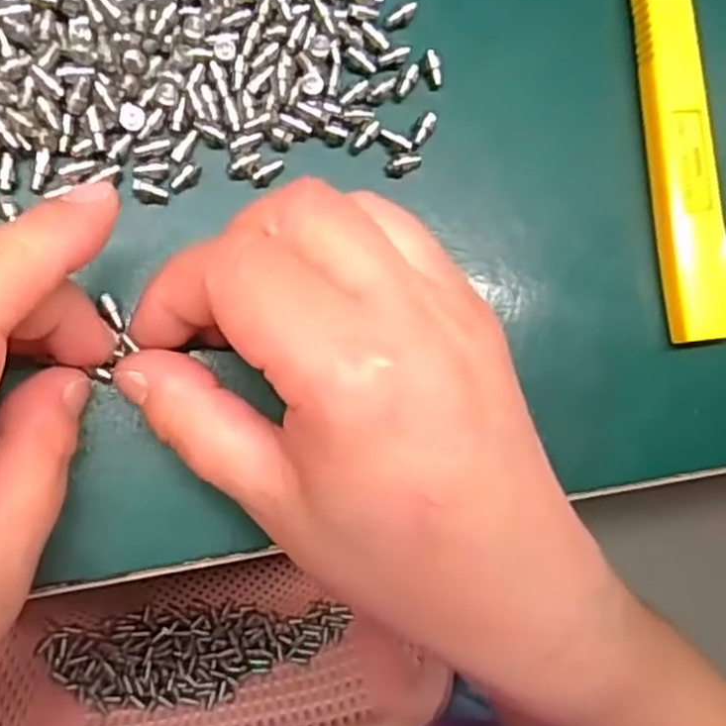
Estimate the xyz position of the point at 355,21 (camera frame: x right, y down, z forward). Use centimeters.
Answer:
(-0.3, -9.7, 22.5)

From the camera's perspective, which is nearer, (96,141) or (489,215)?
(96,141)

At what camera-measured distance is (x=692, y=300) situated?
0.779 ft

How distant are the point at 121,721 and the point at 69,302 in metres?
0.283

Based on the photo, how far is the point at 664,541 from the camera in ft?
4.625

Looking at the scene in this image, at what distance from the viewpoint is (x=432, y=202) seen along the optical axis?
0.232 meters

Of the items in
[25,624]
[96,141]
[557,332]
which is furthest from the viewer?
[25,624]

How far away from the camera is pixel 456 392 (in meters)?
0.167

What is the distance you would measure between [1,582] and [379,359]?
0.315ft

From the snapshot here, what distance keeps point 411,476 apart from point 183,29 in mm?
137

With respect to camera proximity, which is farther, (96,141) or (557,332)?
(557,332)

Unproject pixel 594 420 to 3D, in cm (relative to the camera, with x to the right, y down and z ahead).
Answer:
(6.9, 1.8, 23.6)

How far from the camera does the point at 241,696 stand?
1.272 ft

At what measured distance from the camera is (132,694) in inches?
15.07

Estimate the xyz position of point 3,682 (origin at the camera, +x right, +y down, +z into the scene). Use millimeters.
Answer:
(-168, 150, 342)

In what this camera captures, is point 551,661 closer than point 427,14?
Yes

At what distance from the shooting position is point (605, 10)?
0.249 meters

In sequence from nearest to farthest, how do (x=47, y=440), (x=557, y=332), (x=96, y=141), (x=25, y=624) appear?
(x=47, y=440)
(x=96, y=141)
(x=557, y=332)
(x=25, y=624)

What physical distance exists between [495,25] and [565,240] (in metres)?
0.068

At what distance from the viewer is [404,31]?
233 millimetres

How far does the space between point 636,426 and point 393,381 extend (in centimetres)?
11.1

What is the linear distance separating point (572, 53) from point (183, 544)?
188 millimetres

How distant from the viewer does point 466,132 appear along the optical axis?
0.236 metres
